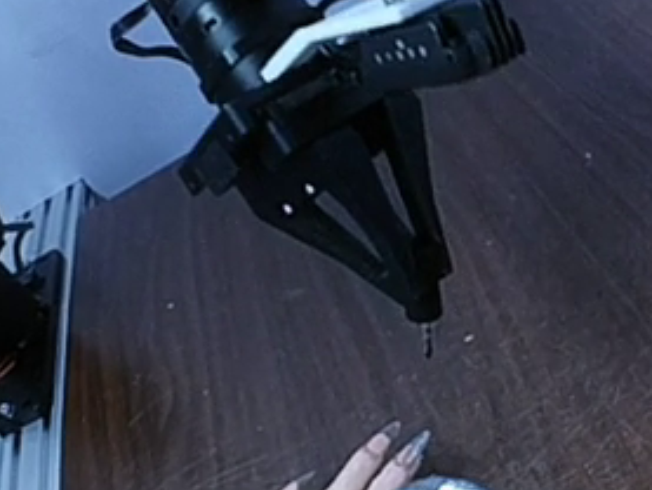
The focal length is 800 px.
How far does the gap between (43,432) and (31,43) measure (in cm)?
38.0

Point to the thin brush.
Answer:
(427,328)

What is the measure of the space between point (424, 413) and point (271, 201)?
0.518 feet

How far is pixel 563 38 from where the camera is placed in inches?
23.80

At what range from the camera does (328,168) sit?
0.304m

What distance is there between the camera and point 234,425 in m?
0.475

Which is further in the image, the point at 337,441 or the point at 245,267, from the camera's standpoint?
the point at 245,267

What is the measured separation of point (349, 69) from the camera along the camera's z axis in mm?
287

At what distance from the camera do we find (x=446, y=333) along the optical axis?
450 millimetres

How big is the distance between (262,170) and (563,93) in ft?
1.050

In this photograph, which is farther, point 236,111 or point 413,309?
point 413,309

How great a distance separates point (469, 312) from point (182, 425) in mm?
195

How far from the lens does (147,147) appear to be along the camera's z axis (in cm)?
81.4

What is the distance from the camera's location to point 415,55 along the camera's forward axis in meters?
0.252

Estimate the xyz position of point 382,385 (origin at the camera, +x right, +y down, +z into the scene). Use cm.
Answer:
(3.1, 7.9, 44.5)

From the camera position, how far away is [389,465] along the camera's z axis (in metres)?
0.373

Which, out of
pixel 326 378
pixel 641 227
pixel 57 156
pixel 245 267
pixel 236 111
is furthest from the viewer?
pixel 57 156

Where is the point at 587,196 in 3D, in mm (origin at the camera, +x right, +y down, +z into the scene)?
(160, -29, 471)
